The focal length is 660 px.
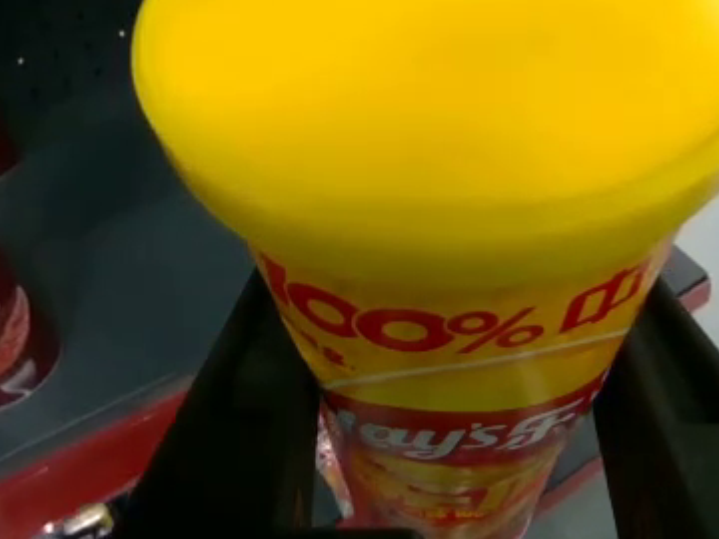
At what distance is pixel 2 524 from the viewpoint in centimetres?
33.7

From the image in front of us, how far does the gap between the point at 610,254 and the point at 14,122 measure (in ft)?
1.774

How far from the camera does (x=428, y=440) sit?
89 millimetres

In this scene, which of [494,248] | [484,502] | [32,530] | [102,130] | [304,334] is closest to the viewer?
[494,248]

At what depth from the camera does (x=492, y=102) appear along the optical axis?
5.8cm

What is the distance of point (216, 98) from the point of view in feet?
0.196

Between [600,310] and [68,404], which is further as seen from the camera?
[68,404]

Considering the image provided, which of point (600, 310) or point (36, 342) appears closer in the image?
point (600, 310)

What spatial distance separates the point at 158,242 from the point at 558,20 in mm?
395

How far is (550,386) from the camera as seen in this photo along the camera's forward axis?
78mm

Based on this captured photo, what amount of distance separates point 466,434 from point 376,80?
0.160ft

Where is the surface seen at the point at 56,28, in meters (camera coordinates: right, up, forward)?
(-0.225, 0.181, 0.495)

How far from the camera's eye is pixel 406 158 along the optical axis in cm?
5.6

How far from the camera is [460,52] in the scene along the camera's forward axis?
61mm

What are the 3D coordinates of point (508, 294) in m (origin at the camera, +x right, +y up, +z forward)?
(0.014, -0.002, 0.060)

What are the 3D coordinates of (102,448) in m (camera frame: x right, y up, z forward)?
(-0.132, -0.093, 0.349)

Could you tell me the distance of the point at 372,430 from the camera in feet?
0.300

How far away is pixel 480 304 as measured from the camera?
61 millimetres

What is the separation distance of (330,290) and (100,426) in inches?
12.69

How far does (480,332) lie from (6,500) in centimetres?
34.1

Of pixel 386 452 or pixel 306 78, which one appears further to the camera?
pixel 386 452

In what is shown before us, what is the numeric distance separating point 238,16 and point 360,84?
1.5 cm

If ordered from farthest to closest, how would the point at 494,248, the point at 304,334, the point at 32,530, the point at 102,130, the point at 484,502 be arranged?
the point at 102,130, the point at 32,530, the point at 484,502, the point at 304,334, the point at 494,248
